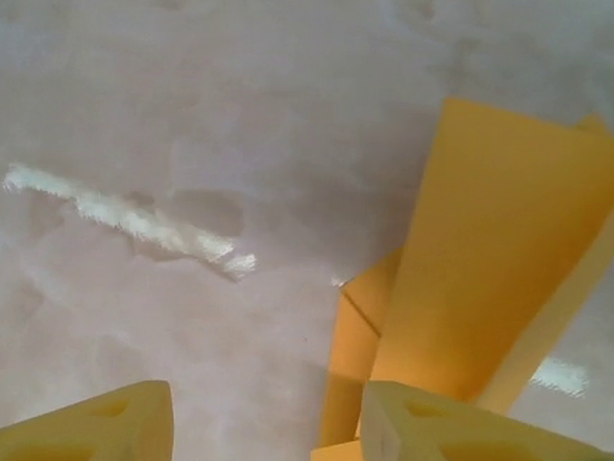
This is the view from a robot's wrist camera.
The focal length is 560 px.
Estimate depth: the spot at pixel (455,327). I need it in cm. 14 centimeters
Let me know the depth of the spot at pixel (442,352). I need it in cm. 14 centimeters
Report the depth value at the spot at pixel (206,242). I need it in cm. 18 centimeters
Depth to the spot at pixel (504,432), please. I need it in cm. 7 centimeters
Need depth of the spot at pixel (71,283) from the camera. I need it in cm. 18 centimeters
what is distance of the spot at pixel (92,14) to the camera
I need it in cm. 18 centimeters
